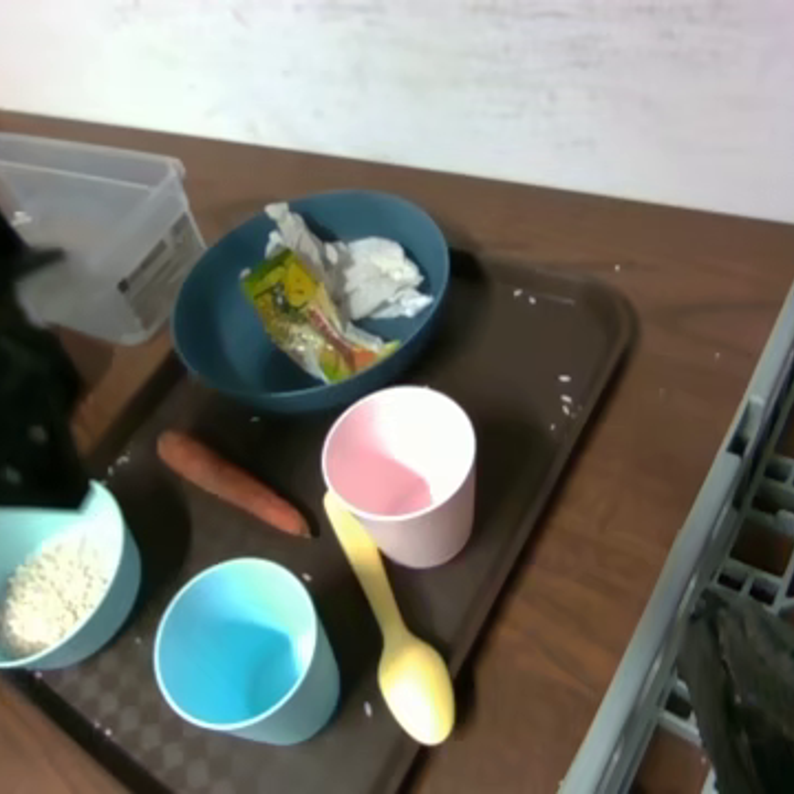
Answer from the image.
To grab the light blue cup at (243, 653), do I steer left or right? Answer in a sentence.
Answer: With respect to the fingers, the light blue cup at (243, 653) is located on the left.
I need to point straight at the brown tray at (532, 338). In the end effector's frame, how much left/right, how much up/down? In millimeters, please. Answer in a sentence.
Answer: In the end effector's frame, pointing the fingers straight at the brown tray at (532, 338) calls for a shift of 142 mm right and 95 mm down.
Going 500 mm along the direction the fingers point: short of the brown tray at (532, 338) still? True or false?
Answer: False.
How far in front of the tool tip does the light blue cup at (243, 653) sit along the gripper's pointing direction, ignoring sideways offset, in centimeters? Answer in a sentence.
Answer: The forward offset of the light blue cup at (243, 653) from the gripper's fingertips along the gripper's pointing direction is 20.6 cm.
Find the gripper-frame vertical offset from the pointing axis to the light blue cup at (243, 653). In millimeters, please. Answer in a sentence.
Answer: The up/down move of the end effector in its own frame that lines it up with the light blue cup at (243, 653) is 203 mm down.
